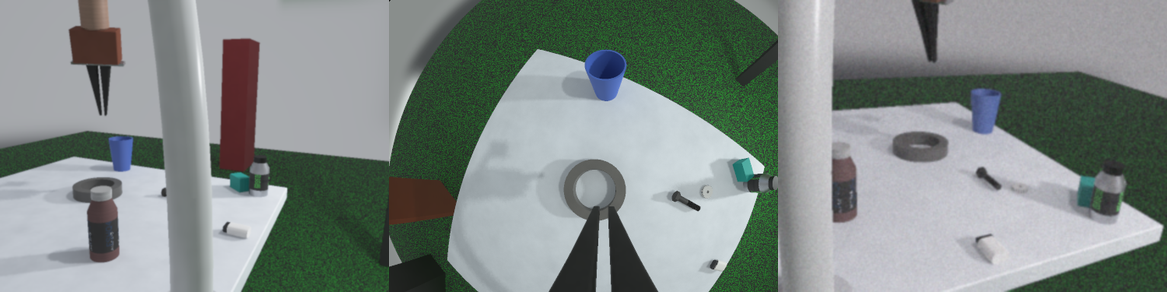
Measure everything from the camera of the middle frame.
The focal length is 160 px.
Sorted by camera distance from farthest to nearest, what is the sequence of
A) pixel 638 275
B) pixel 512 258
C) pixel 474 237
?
pixel 474 237 → pixel 512 258 → pixel 638 275

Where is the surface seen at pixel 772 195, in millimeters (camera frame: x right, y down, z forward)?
(1958, 507, 809)

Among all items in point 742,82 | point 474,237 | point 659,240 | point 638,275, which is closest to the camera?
point 638,275

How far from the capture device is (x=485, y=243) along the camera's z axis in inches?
12.40

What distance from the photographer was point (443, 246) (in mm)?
1269

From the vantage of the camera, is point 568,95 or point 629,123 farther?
point 568,95

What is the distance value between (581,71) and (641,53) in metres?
1.30

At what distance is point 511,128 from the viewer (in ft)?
1.17

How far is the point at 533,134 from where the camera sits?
343mm

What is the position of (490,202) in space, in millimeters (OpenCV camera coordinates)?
(-224, 129, 331)

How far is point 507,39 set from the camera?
5.364 ft

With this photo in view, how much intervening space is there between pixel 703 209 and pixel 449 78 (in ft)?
9.53

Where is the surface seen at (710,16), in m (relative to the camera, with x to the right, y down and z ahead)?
(1.745, -1.952, 1.323)

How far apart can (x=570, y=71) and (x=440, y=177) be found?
2061 mm

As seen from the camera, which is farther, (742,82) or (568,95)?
(742,82)

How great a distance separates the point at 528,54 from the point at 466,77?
0.91 meters

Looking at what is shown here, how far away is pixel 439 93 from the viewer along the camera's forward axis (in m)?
1.71

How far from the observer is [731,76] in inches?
44.37

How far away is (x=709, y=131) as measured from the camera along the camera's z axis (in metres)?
0.28

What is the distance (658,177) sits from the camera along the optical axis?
0.941 feet

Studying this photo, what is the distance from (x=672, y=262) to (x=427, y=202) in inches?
70.52

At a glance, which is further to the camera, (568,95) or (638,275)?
(568,95)

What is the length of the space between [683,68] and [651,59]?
1.054 feet
